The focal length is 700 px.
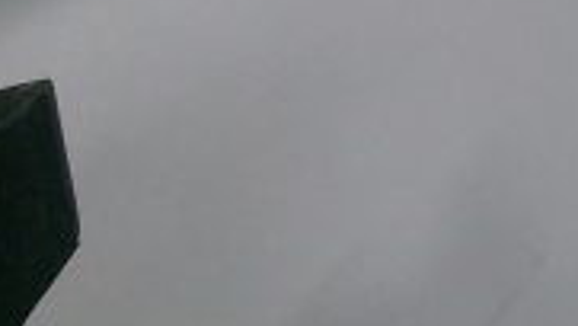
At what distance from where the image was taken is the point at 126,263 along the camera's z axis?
16.2 centimetres

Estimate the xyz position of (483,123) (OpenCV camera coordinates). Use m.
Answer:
(0.052, -0.011, 0.180)

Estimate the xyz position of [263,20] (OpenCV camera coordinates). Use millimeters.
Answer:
(-7, -42, 203)

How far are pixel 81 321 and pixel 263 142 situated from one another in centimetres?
6.0

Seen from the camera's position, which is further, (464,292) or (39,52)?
(39,52)

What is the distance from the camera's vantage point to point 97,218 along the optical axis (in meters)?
0.169

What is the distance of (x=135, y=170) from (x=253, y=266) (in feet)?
0.131

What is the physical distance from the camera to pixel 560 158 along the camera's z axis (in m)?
0.172

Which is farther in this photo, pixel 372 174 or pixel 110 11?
pixel 110 11

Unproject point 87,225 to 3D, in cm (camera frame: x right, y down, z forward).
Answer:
(-4.7, 1.4, 16.8)

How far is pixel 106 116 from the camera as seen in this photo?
185 millimetres

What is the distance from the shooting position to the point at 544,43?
195mm

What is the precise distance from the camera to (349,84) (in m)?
0.189

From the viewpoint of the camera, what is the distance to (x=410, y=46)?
19.5cm

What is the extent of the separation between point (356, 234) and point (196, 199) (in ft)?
0.129

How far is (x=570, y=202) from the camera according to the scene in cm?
16.5

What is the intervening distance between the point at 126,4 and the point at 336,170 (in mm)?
85

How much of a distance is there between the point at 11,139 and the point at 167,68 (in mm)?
112

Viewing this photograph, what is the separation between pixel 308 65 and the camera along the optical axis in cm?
19.3

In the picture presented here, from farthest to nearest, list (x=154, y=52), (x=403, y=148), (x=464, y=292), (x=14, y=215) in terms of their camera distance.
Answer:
(x=154, y=52), (x=403, y=148), (x=464, y=292), (x=14, y=215)

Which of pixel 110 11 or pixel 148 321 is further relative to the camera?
pixel 110 11

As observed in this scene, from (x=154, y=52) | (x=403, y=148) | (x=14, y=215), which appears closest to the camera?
(x=14, y=215)
